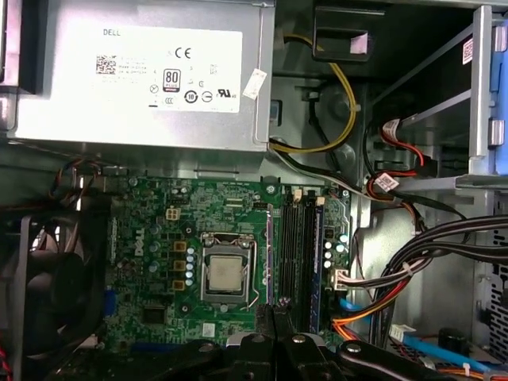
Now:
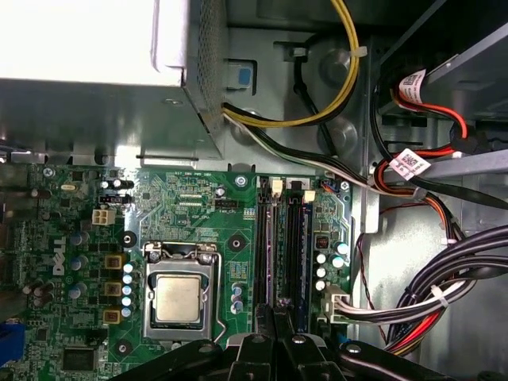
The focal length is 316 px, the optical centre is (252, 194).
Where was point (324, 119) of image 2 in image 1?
[332, 148]
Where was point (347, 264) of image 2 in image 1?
[346, 250]
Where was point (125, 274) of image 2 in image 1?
[187, 255]
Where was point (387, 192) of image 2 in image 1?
[375, 198]
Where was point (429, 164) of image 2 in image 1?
[398, 183]
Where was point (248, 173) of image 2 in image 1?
[276, 183]
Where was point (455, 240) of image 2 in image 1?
[420, 232]
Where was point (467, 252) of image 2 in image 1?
[427, 239]
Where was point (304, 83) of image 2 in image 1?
[316, 117]
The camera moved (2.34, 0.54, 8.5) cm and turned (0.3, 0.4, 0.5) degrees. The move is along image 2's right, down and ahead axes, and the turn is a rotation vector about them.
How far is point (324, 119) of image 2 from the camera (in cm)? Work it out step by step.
Same point in image 1: (332, 148)
Lens distortion: small
Corrected for the turn = (332, 148) rotated by (-0.3, -0.4, -0.5) degrees = (329, 149)
Parallax in y = 149 - 119 = 30 px
Pixels from centre = 149 - 194 = -45 px
Depth = (focal length * move down - pixels from centre * move ahead) / parallax = (316 * 0.54 - (-45) * 8.5) / 30 = (170.64 - (-382.5)) / 30 = 553.14 / 30 = 18.4 cm
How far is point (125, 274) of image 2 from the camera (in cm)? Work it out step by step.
Same point in image 1: (187, 255)
Lens distortion: small
Corrected for the turn = (187, 255) rotated by (-0.3, -0.4, -0.5) degrees = (185, 257)
Parallax in x = 185 - 125 = 60 px
Pixels from centre = 185 - 252 = -67 px
Depth = (focal length * move right - pixels from centre * move ahead) / parallax = (316 * 2.34 - (-67) * 8.5) / 60 = (739.44 - (-569.5)) / 60 = 1308.94 / 60 = 21.8 cm
